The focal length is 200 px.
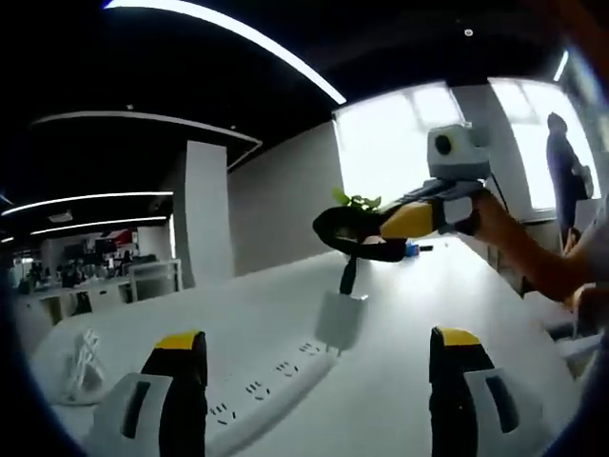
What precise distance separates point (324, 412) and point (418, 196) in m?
0.24

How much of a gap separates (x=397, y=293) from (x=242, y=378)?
400mm

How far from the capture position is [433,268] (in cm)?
60.7

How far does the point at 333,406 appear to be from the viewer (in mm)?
149

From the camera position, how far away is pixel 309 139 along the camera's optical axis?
268.5 centimetres

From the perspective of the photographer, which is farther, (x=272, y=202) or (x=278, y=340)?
(x=272, y=202)

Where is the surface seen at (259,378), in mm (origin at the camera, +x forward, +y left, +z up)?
(166, 57, -141)

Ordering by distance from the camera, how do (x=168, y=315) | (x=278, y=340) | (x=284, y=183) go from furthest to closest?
(x=284, y=183) → (x=168, y=315) → (x=278, y=340)

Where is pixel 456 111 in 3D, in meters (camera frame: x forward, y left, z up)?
(1.576, -1.687, 1.536)

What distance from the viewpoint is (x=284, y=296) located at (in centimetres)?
58.2

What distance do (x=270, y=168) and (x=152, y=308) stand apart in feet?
9.80

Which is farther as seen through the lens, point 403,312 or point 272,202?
point 272,202

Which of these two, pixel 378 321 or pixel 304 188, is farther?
pixel 304 188

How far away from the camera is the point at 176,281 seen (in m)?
1.23

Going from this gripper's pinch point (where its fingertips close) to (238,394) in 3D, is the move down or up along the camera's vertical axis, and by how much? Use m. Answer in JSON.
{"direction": "down", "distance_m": 0.095}

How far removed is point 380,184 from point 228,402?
96.46 inches

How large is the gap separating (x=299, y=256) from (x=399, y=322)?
8.687 feet

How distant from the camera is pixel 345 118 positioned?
94.59 inches

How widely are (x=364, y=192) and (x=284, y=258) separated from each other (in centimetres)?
156.3

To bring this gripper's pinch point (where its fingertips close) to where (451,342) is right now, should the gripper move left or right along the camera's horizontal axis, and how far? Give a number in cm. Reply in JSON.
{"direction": "right", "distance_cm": 7.1}

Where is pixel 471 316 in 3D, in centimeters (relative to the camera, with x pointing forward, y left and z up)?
(24.2, -26.1, -12.6)

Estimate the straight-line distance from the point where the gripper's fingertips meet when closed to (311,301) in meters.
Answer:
0.40

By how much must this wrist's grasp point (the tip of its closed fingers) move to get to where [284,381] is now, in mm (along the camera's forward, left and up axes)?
(44, 28, -93)

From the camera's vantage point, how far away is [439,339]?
3.24 inches

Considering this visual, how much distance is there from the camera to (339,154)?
246.9 cm

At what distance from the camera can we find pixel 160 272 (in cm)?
111.5

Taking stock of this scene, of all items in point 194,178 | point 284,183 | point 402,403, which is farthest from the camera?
point 284,183
